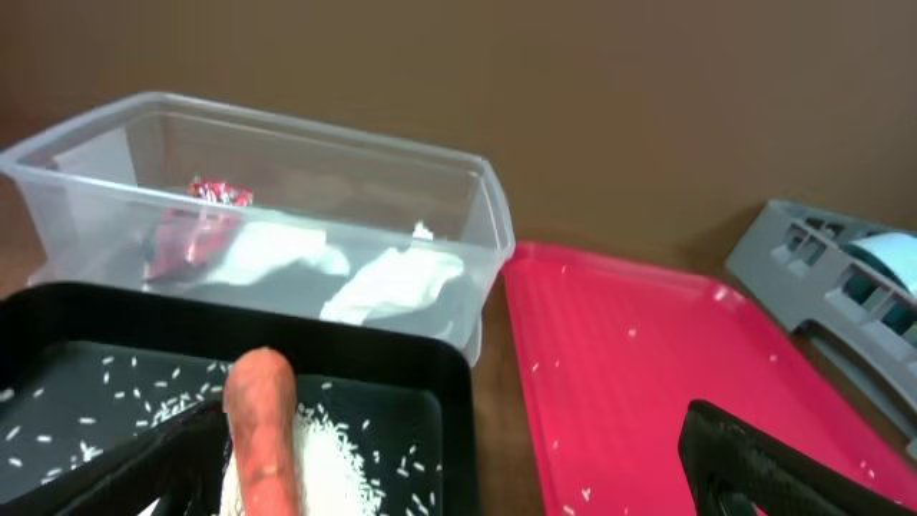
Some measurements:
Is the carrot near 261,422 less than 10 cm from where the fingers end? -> No.
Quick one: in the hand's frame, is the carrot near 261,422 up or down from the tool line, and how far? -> Down: 10.6 cm.
